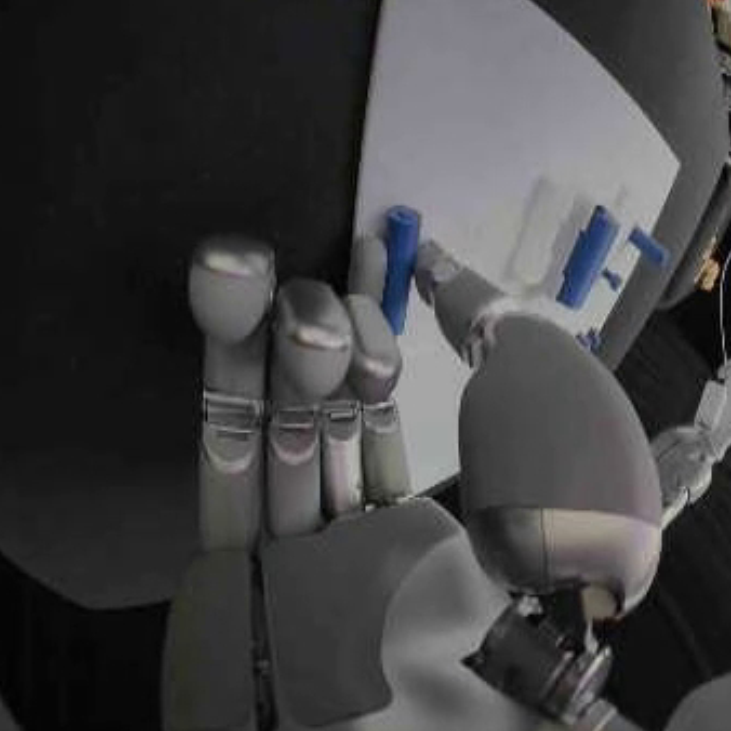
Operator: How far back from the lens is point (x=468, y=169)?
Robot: approx. 117 mm
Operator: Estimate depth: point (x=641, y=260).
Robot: approx. 272 mm
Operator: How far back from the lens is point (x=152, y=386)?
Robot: approx. 125 mm
